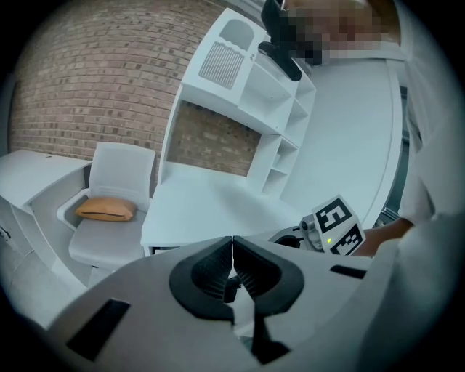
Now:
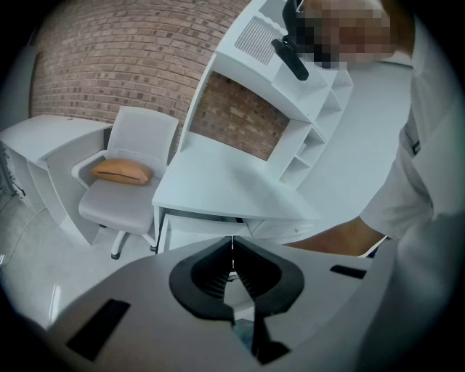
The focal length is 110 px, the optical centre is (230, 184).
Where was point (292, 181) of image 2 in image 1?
[274, 190]
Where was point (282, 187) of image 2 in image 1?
[265, 199]
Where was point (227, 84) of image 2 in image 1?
[198, 111]
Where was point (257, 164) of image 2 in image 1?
[238, 181]
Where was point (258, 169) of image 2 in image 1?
[240, 186]
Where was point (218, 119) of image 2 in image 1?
[193, 145]
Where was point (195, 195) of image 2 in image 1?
[182, 227]
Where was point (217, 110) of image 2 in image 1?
[191, 136]
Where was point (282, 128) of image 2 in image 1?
[256, 143]
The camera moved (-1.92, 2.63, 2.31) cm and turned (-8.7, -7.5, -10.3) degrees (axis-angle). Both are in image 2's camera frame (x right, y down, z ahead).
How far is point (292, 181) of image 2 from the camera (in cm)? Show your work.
Same point in image 1: (274, 190)
Lens distortion: small
With the camera's turn undone = (274, 190) rotated by (8.7, 7.5, 10.3) degrees = (291, 183)
Disparity in y = 183 − 181 = 2 px, too small to triangulate
Depth ≈ 92.8 cm
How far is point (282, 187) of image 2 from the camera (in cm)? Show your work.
Same point in image 1: (265, 199)
Lens distortion: small
With the camera's turn undone = (265, 199) rotated by (8.7, 7.5, 10.3) degrees = (279, 190)
Disparity in x = 279 − 282 = -3 px, too small to triangulate
Depth ≈ 76.5 cm
